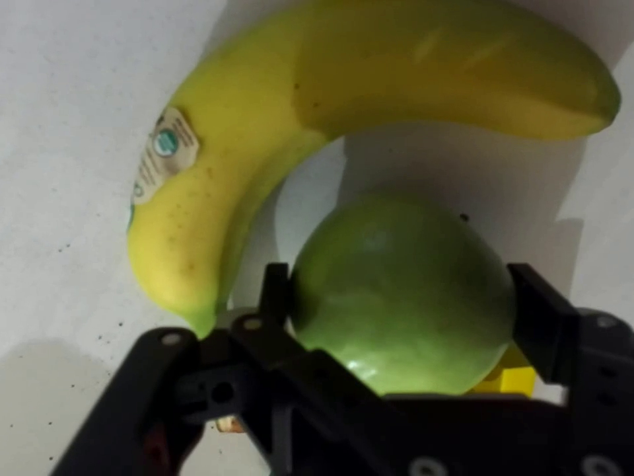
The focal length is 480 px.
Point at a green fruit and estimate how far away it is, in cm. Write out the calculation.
Pixel: (401, 311)
Opposite edges: (294, 293), (513, 294)
Size in pixels = sqrt((513 - 294)**2 + (294 - 293)**2) = 219 px
True size ~ 6.7 cm
Depth = focal length * true size / size in pixels = 480 * 6.7 / 219 = 14.7 cm
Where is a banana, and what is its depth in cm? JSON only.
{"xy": [275, 86], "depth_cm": 13.7}
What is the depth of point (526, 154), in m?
0.191
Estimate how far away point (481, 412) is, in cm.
9.3
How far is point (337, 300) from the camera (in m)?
0.142
